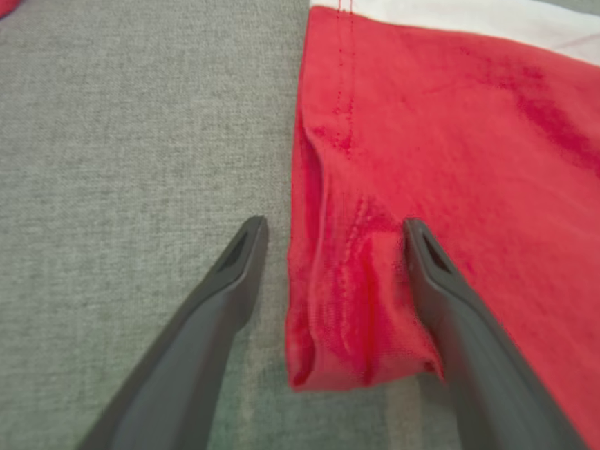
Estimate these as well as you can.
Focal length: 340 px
What's the camera's distance to point x=515, y=290? Roughly is fine. Tell me briefly.
Approximately 10 cm.
In terms of distance from the camera, does point x=381, y=430 exceed point x=325, y=32? Answer yes or no.
no
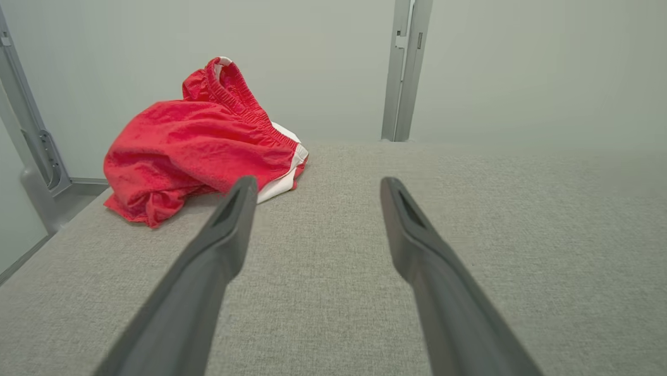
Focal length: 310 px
What's the camera's distance to point x=590, y=117? Roughly is fine. Tell me briefly.
Approximately 77 cm.
In terms of distance from the camera, does point x=315, y=345 exceed point x=609, y=19? Answer yes or no.
no
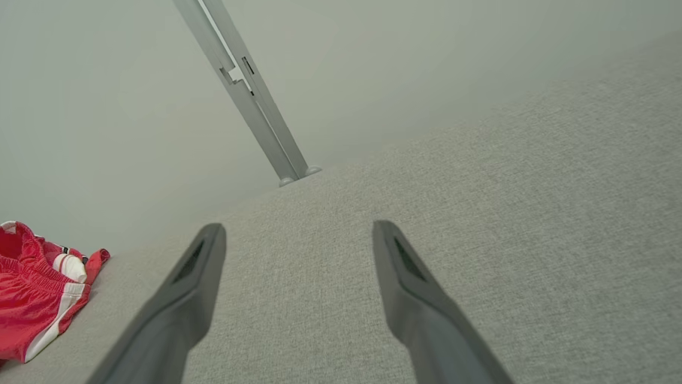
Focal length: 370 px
What's the camera's distance to point x=639, y=78? Roughly is fine. Tell me briefly.
Approximately 37 cm.
In terms of distance from the camera, does point x=392, y=106 exceed point x=519, y=218? Answer yes or no.
yes
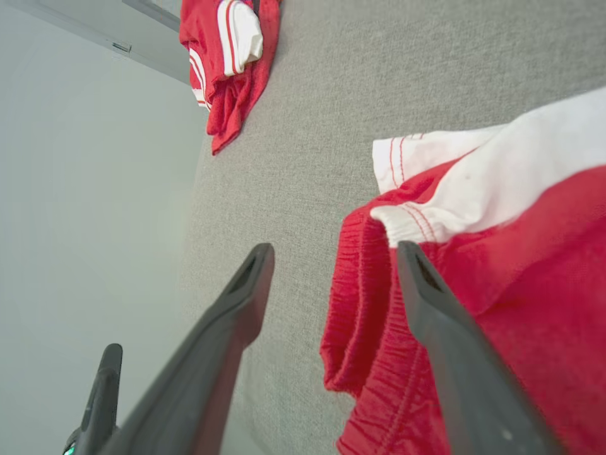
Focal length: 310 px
What's the camera's distance to point x=512, y=297? Roughly is fine. Tell me briefly.
Approximately 11 cm.
In terms of distance from the camera, does point x=178, y=181 exceed point x=219, y=148? Answer yes or no.
yes
